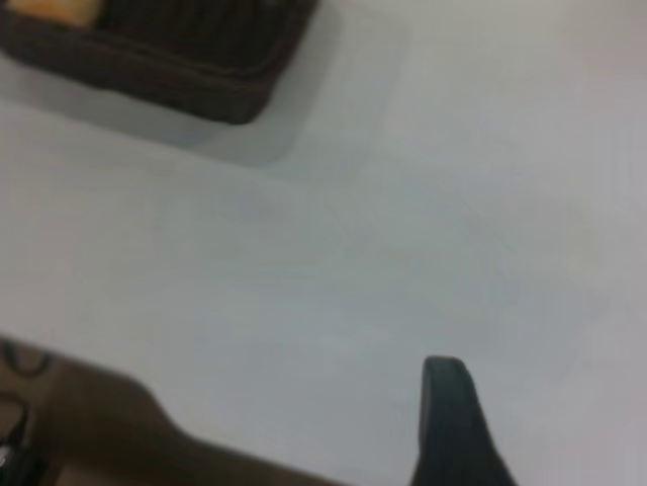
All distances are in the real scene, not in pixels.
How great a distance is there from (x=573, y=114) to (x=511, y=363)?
0.237 m

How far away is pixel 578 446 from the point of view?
413 millimetres

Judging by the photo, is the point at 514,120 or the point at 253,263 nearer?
the point at 253,263

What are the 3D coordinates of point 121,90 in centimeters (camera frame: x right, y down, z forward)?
(-15.8, -12.7, 50.0)

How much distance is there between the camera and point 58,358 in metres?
0.436

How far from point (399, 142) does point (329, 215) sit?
94mm

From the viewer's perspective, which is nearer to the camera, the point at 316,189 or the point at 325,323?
the point at 325,323

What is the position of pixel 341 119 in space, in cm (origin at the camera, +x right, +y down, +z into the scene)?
(2.0, -11.0, 53.0)

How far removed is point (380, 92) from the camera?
0.544m

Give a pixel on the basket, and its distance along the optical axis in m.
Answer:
[183, 71], 0.422 m

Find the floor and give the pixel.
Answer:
(82, 426)

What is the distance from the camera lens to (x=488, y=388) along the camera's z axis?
0.428m

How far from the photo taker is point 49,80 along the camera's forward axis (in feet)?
1.779

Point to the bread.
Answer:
[56,9]

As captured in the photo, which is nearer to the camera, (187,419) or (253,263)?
(187,419)

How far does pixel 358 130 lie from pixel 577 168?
0.602 feet

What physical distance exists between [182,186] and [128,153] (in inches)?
2.23

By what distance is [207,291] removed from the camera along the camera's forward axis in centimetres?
45.6

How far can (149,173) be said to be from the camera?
50.1cm

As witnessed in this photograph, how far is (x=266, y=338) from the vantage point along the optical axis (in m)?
0.441
